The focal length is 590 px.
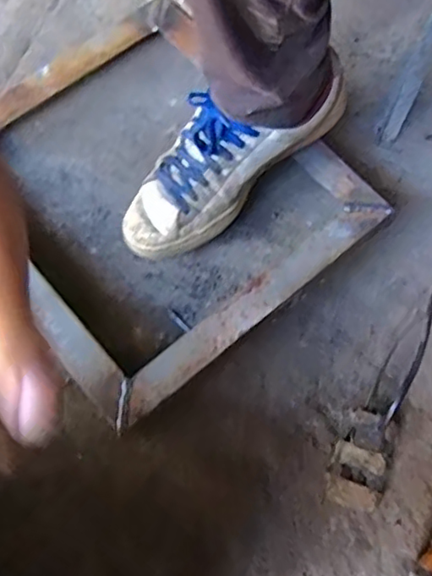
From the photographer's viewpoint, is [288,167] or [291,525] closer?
[291,525]

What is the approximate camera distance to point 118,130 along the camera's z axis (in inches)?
28.88

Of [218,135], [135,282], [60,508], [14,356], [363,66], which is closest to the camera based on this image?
[14,356]

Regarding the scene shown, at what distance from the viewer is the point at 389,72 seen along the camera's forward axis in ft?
2.444

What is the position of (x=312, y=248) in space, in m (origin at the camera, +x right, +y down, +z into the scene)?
(0.100, -0.041, 0.618)

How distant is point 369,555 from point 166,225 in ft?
1.246

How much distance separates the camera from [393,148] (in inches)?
27.99

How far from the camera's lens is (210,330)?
0.588 m

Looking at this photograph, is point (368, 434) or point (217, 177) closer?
point (368, 434)

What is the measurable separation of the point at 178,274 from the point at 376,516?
12.64 inches

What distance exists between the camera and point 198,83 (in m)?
0.763

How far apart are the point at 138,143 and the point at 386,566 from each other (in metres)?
0.538

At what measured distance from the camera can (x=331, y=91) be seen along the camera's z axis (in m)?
0.607

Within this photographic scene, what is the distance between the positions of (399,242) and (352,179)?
0.089 metres

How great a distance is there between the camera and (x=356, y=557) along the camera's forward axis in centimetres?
54.0

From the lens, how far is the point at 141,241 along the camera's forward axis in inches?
24.86

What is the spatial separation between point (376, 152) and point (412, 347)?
249 mm

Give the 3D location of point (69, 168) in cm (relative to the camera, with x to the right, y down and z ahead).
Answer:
(-16.9, -13.8, 70.8)

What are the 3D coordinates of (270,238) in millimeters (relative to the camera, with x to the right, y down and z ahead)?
(61, -56, 673)

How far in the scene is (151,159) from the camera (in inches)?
28.42

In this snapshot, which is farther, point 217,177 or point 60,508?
point 217,177

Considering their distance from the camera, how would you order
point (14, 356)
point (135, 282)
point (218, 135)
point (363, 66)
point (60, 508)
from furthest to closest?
point (363, 66), point (135, 282), point (218, 135), point (60, 508), point (14, 356)

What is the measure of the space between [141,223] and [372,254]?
0.843 feet
